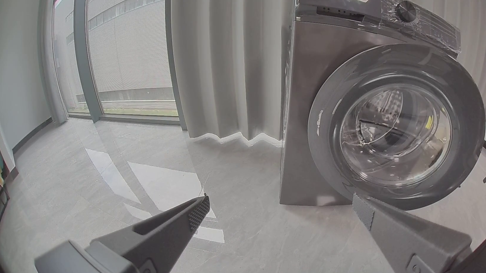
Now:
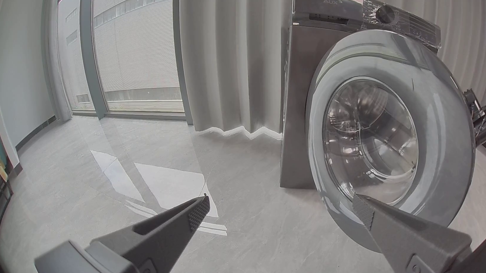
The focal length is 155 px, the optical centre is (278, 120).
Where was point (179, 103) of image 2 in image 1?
[174, 106]
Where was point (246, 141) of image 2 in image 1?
[243, 149]
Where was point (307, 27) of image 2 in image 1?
[313, 23]
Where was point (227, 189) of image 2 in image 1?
[221, 204]
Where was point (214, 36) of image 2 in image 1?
[208, 35]
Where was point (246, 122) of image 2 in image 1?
[244, 128]
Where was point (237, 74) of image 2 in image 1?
[233, 77]
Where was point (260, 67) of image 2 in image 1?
[258, 69]
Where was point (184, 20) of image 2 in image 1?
[176, 19]
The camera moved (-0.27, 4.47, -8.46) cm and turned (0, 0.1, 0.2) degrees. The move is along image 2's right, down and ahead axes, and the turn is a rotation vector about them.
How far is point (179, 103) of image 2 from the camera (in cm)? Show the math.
Same point in image 1: (174, 106)
Lens distortion: too large to triangulate
Estimated depth ≈ 131.3 cm
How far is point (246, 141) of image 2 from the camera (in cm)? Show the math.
Same point in image 1: (243, 149)
Lens distortion: small
With the camera's turn undone = (243, 149) rotated by (0, -0.1, -0.2) degrees = (243, 149)
Shift in y = 149 − 141 = 8 px, too small to triangulate
Estimated depth ≈ 111.2 cm
